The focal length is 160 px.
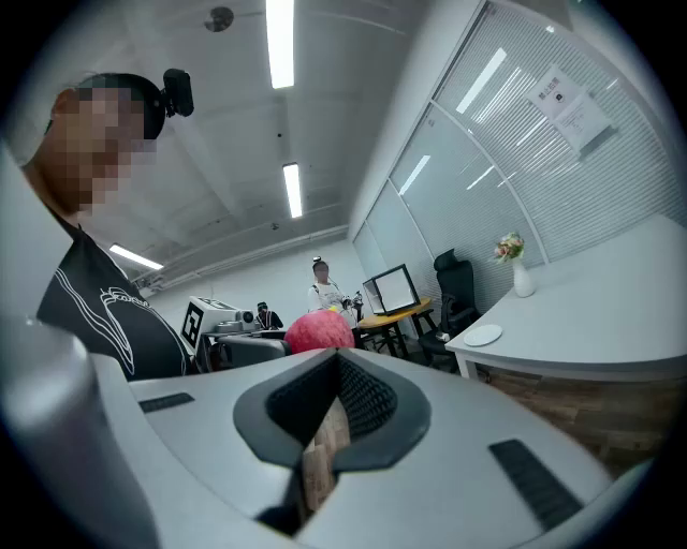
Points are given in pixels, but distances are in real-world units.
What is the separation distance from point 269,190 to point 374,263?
285.4 centimetres

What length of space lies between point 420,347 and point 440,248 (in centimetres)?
167.4

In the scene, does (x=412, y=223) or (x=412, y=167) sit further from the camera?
(x=412, y=223)

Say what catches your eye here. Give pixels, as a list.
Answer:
- apple (317,332)

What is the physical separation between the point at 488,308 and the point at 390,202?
188.0 cm

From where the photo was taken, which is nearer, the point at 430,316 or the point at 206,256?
the point at 430,316

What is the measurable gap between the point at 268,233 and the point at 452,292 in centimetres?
444.6

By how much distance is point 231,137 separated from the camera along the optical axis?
72.87 inches

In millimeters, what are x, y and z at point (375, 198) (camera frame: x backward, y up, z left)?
(-2586, 1225, -548)

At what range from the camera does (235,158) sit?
2226 mm

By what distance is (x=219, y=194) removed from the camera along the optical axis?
2679 mm

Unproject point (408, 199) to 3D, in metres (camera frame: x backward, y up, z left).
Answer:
(-1.920, 0.923, -0.849)

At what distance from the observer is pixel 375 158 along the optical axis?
7.087 feet

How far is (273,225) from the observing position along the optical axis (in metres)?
3.150

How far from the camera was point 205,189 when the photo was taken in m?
2.495

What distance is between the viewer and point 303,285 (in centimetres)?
400.9

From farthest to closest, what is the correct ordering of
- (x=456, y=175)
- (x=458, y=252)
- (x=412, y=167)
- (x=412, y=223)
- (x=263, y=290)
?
(x=263, y=290)
(x=412, y=223)
(x=412, y=167)
(x=458, y=252)
(x=456, y=175)

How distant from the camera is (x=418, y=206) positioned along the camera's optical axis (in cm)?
179.9
